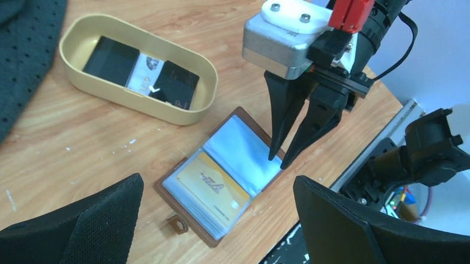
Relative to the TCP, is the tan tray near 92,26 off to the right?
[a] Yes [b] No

b

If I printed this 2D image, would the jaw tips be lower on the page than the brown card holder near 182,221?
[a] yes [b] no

b

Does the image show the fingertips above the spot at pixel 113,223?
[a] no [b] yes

b

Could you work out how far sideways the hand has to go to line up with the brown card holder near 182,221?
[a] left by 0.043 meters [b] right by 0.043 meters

a

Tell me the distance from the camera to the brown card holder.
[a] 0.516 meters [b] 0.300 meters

b

